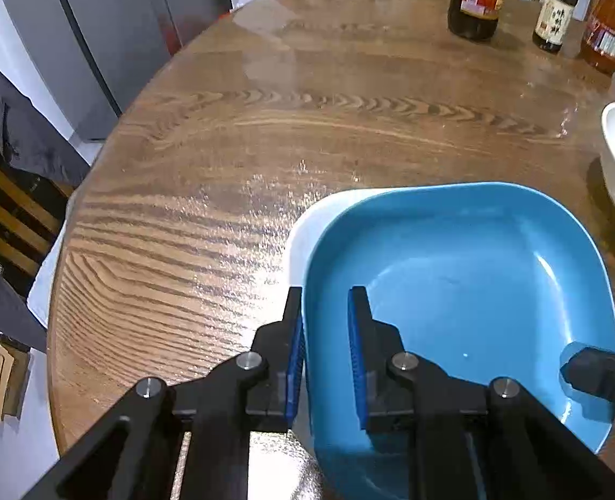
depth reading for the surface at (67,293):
0.200 meters.
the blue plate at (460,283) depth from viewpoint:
0.128 meters.
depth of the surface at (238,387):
0.073 meters.
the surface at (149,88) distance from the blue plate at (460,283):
0.352 meters.
